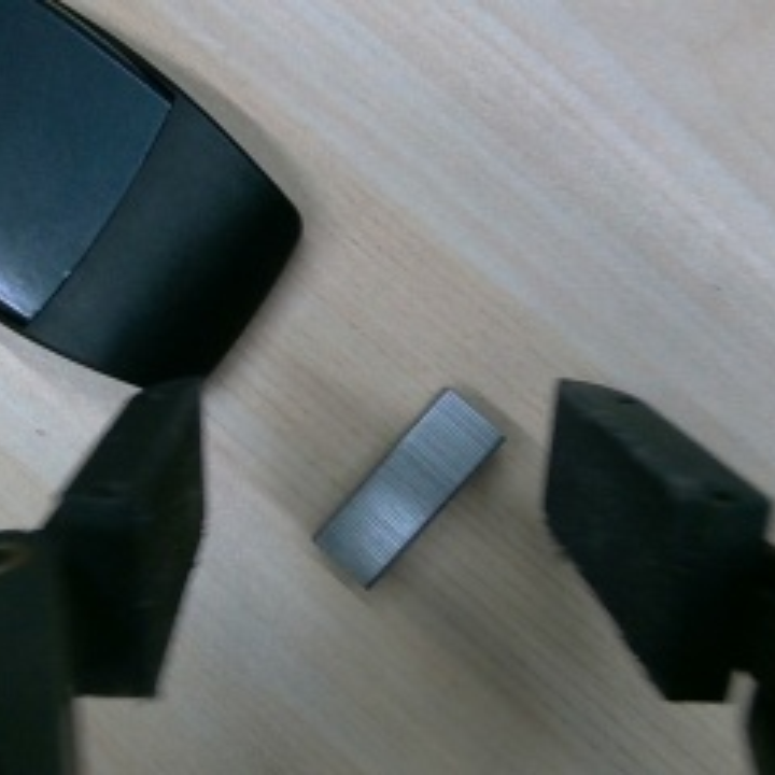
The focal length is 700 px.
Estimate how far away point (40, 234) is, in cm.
11.4
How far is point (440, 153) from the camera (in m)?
0.124
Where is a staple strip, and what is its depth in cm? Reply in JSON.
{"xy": [408, 485], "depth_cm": 12.1}
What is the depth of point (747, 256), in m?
0.117
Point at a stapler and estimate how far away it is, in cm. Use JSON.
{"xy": [4, 179], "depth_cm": 11.5}
